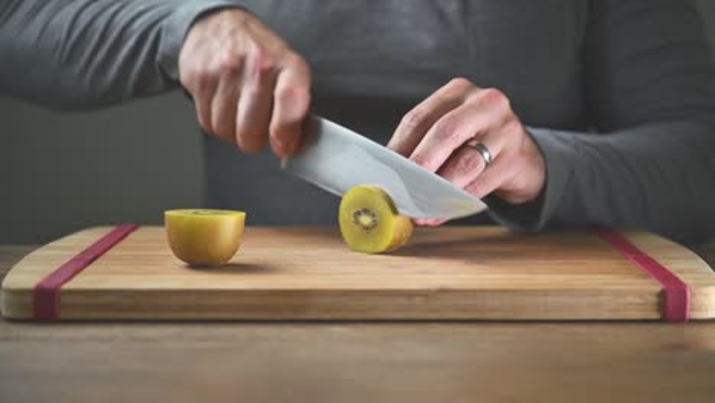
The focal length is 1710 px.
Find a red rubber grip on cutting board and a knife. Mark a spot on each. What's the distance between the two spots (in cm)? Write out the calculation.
Red rubber grip on cutting board: at (71, 270), depth ~ 107.6 cm
Knife: at (378, 168), depth ~ 117.0 cm
Gap in the image plane ~ 20.5 cm
Depth gap = 117.0 - 107.6 = 9.4 cm
Distance = sqrt(gap in the image plane**2 + depth gap**2) = sqrt(20.5**2 + 9.4**2) = 22.6 cm
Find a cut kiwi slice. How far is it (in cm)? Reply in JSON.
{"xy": [203, 234], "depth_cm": 108.1}
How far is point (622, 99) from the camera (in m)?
1.424
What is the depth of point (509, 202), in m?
1.268
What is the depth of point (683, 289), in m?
1.037
